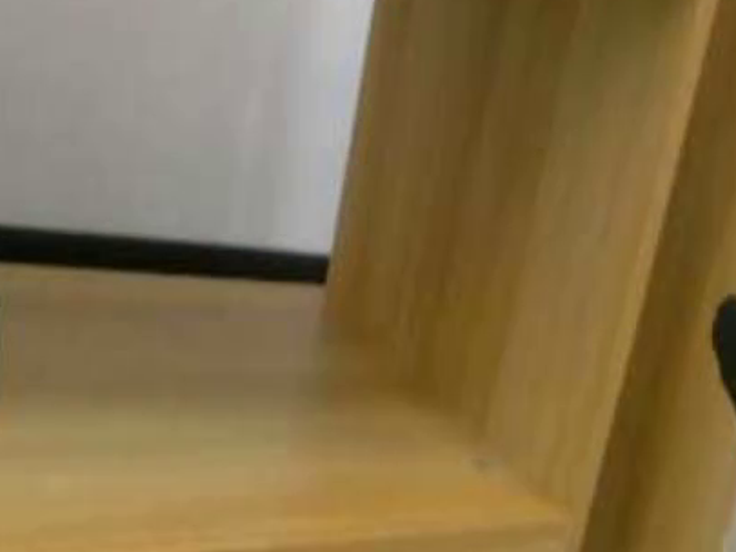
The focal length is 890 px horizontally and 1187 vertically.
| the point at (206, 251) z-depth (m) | 1.090 |
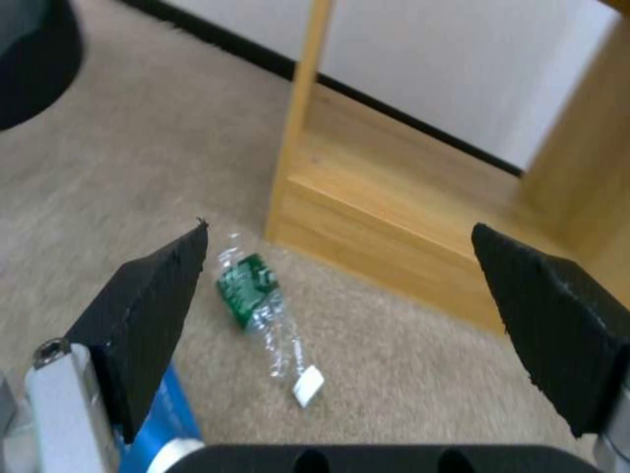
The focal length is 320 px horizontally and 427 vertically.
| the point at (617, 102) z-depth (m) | 0.548 |
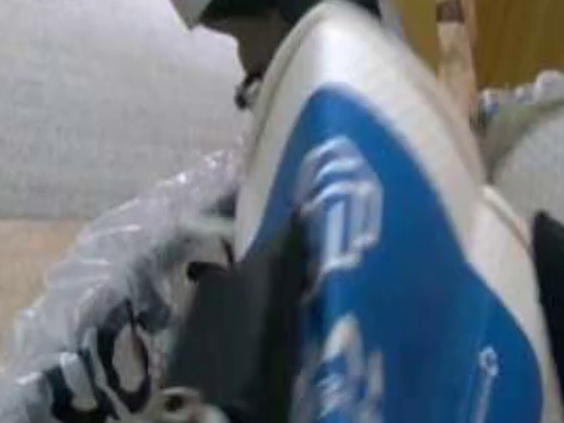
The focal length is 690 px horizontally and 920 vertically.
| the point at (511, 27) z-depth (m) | 0.480 |
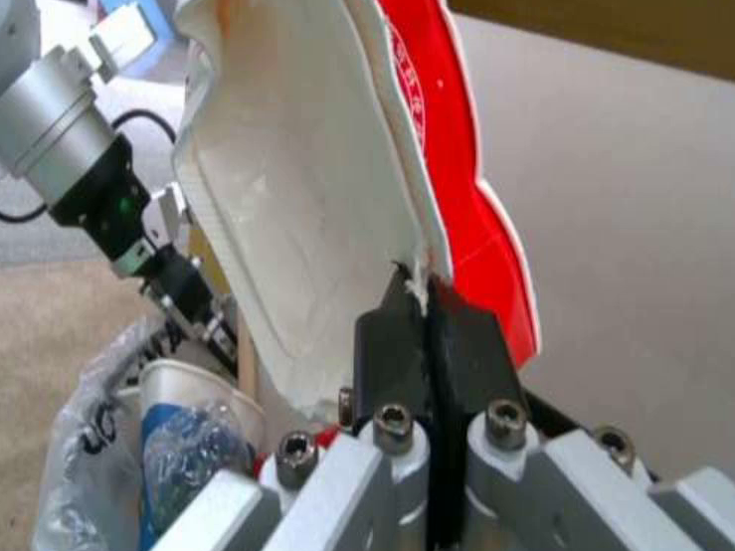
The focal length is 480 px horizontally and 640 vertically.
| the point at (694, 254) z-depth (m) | 0.781 |
